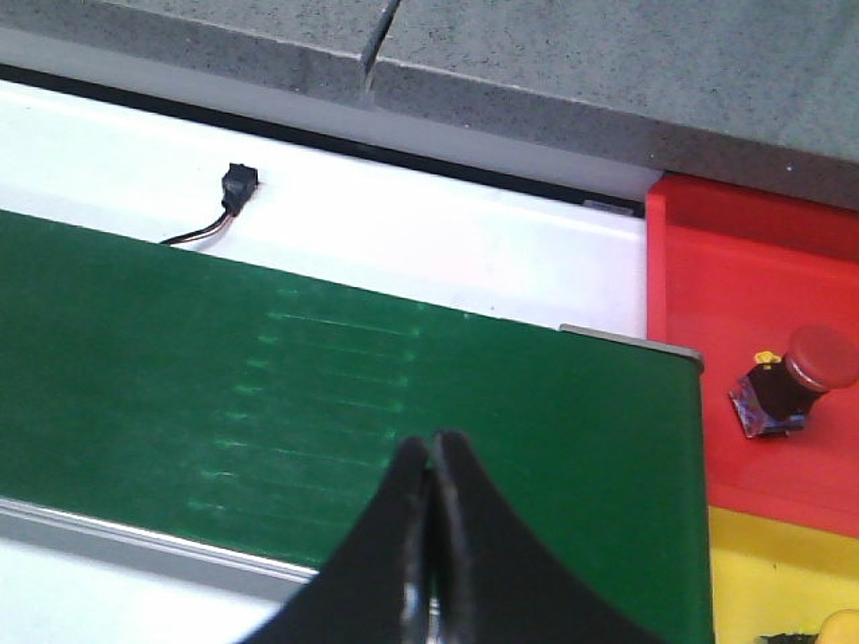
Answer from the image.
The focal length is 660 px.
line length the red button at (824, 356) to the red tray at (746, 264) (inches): 5.9
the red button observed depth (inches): 13.8
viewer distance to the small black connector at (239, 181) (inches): 18.9
